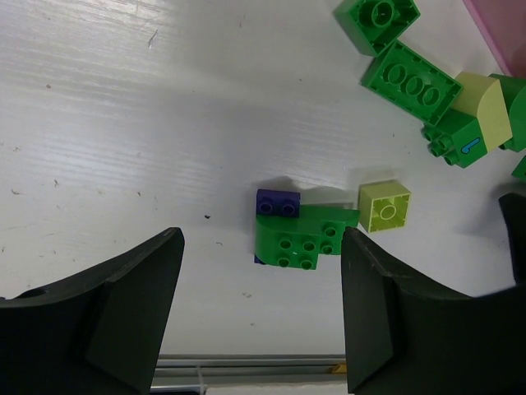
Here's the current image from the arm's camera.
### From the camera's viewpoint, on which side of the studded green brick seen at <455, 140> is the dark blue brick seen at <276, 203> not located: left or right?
right

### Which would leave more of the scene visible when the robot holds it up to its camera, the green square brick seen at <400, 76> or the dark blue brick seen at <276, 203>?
the dark blue brick

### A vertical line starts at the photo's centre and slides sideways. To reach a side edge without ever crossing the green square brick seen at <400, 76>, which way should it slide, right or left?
left

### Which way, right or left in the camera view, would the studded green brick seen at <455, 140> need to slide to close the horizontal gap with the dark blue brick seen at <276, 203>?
left

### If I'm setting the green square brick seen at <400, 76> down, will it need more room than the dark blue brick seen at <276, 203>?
yes

